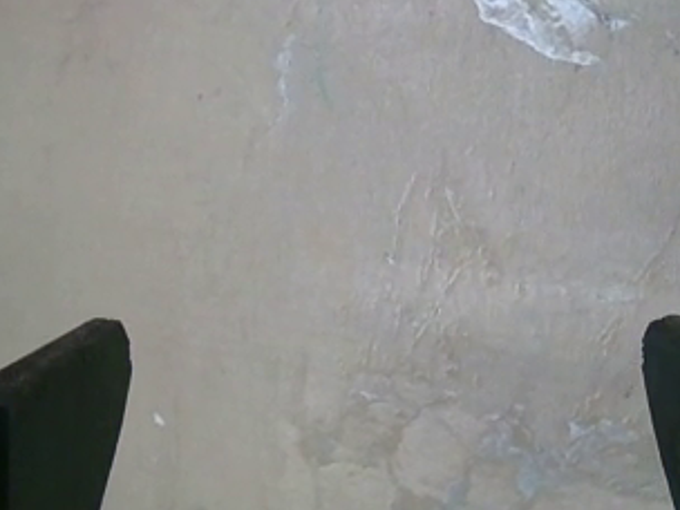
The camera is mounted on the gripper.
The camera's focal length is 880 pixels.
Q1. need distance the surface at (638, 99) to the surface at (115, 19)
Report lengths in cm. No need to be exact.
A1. 17 centimeters

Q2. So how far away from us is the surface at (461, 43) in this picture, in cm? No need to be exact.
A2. 22 centimeters

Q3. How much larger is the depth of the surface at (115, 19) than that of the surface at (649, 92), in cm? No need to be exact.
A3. 9 centimeters

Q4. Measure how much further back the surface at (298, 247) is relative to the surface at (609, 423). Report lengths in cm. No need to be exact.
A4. 4 centimeters

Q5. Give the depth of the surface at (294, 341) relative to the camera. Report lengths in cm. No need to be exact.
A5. 29 centimeters

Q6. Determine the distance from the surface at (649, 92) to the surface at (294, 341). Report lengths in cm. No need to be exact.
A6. 14 centimeters

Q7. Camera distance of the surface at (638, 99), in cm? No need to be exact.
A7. 20 centimeters

